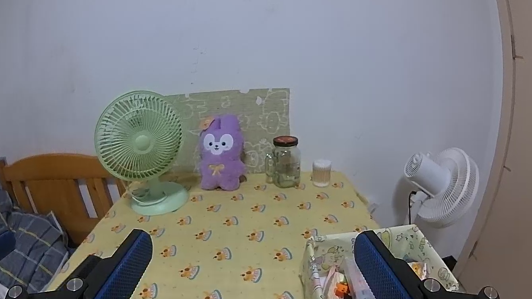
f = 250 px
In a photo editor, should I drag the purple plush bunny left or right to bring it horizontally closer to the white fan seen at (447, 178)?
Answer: right
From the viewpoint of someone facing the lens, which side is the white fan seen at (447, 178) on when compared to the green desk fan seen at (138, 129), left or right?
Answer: left
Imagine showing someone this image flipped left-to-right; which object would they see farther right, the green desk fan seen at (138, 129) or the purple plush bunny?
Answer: the green desk fan
